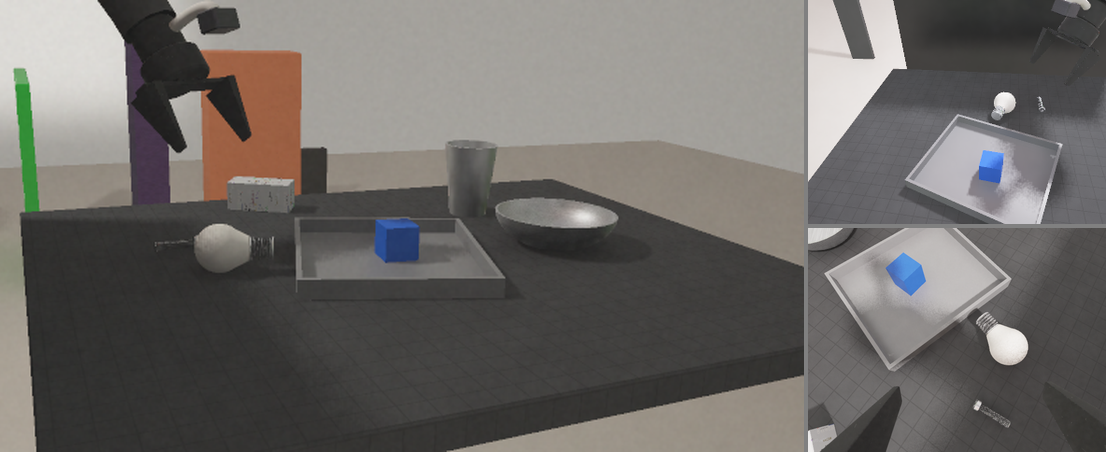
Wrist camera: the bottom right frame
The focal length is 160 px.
How far away is the tray from the hand's fingertips in m? Answer: about 0.195 m
In the end effector frame, what up/down move lines me up with the bulb in m? Answer: up 0.003 m
Project the fingertip-to-block at <906, 273> vector onto the approach axis: how long is it in m? Answer: about 0.171 m
Within 0.05 m, is the end effector aimed at the block at <906, 273>? Write 1 for yes and 0 for no. Answer: 0
By how much, and which way, is the bolt off to the side of the gripper in m? Answer: right 0.036 m
